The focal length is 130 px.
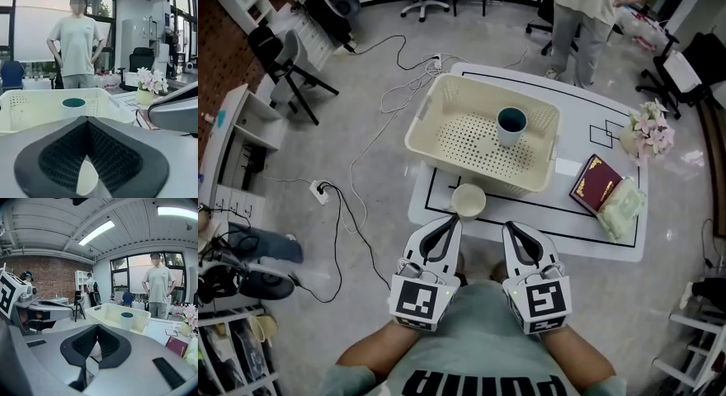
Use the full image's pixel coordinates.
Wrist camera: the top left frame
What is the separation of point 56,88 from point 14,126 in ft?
5.471

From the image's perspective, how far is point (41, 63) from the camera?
258.9cm

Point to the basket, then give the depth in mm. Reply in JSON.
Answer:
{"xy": [26, 115], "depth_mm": 441}

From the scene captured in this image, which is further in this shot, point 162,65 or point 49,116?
point 162,65

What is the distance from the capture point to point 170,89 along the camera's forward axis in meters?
3.274

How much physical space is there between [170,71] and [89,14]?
3074 millimetres

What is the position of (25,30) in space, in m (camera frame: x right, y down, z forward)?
(-1.555, -1.369, 2.128)

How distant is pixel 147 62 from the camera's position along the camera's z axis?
235.4 centimetres

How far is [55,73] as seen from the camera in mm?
2791

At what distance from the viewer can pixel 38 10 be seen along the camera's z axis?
208.1 cm

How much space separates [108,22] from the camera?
300.4cm

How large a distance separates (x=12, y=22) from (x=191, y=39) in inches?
264.41

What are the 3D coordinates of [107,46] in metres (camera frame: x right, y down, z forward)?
(0.257, -1.423, 3.329)

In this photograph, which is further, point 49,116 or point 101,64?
point 101,64

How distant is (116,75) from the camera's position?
306.7 centimetres

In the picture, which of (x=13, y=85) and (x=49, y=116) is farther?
(x=13, y=85)

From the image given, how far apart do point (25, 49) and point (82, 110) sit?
263.2cm

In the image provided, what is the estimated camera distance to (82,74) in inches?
53.97
